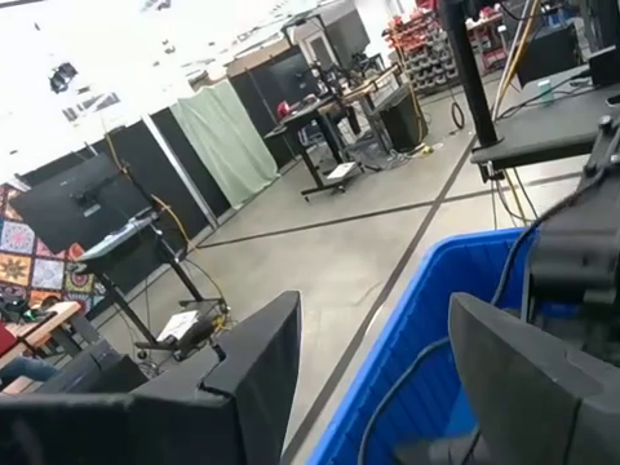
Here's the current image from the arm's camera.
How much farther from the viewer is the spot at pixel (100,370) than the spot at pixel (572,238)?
approximately 221 centimetres
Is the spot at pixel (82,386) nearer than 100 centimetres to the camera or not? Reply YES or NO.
NO
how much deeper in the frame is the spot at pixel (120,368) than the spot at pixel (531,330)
approximately 251 centimetres
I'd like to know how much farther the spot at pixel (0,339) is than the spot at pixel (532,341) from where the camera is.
approximately 234 centimetres
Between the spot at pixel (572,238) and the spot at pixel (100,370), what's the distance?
approximately 276 centimetres
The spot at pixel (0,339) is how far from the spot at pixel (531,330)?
approximately 298 centimetres
